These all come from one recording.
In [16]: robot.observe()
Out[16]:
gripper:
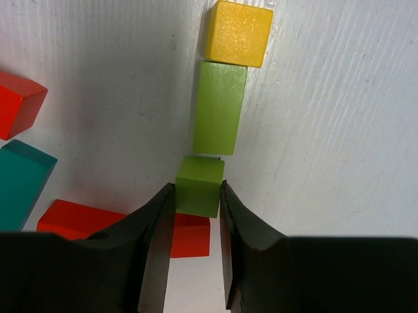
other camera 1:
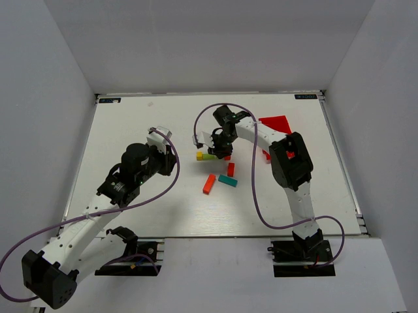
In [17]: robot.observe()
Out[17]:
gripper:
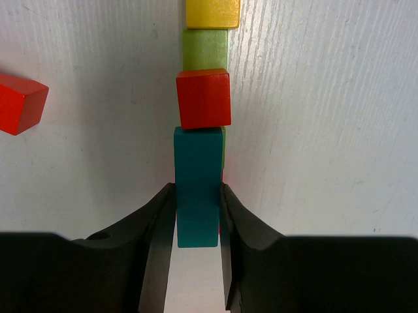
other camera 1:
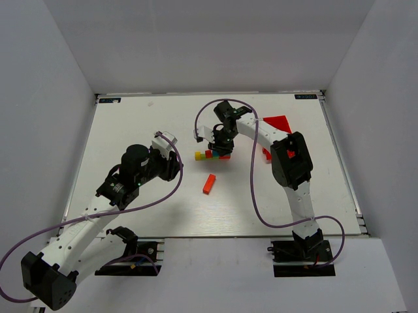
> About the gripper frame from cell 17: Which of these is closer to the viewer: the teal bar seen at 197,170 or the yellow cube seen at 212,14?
the yellow cube
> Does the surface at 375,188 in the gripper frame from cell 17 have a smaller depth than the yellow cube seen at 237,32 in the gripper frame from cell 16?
no
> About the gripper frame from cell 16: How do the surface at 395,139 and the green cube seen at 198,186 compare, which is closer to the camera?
the green cube seen at 198,186
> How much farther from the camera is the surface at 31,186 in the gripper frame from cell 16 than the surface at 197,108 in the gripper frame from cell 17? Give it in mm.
23 millimeters
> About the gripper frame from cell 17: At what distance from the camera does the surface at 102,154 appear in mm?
170 millimeters
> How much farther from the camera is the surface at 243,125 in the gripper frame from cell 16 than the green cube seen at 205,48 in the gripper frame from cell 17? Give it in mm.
21 millimeters
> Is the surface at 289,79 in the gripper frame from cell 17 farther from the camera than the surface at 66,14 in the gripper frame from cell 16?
yes
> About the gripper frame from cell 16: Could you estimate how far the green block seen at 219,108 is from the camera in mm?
137 millimeters
